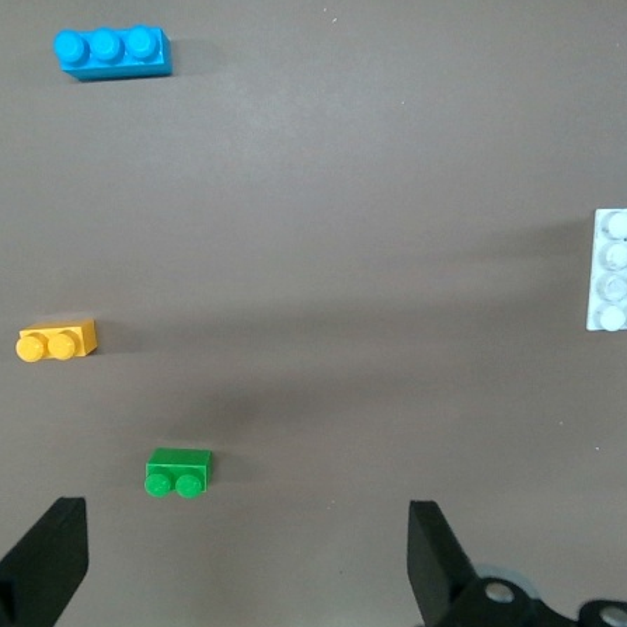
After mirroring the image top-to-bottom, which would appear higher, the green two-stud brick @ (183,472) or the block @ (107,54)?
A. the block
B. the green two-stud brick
B
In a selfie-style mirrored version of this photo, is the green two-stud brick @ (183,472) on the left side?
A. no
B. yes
A
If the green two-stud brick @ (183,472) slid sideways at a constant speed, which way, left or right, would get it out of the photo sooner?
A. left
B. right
A
